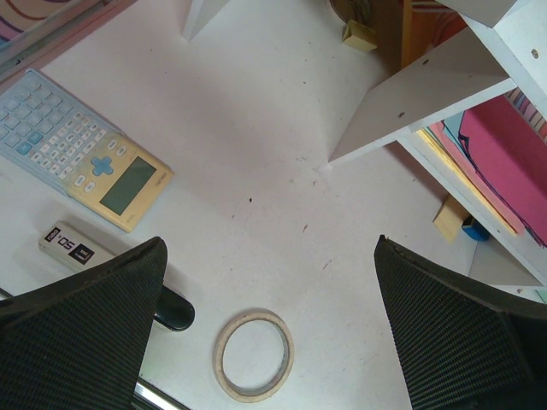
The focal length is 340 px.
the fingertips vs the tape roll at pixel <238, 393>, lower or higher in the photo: higher
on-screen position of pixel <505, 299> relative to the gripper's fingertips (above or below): below
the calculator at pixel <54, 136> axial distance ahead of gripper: 16 centimeters
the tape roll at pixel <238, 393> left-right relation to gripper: left
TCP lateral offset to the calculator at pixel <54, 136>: 20 centimeters left
